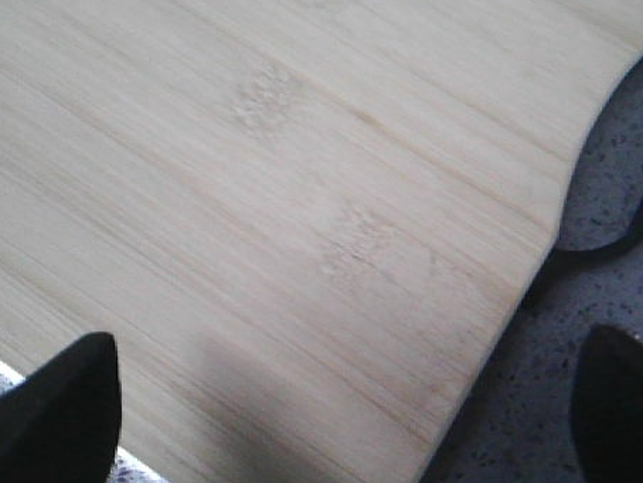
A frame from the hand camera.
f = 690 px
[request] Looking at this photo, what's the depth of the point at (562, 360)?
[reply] approx. 18.3 centimeters
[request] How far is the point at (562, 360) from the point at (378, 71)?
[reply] approx. 9.1 centimeters
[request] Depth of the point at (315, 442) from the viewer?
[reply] approx. 16.1 centimeters
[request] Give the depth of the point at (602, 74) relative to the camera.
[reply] approx. 18.2 centimeters
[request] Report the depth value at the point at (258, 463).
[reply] approx. 16.0 centimeters
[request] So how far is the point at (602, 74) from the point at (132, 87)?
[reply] approx. 12.5 centimeters
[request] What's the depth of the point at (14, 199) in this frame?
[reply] approx. 17.6 centimeters
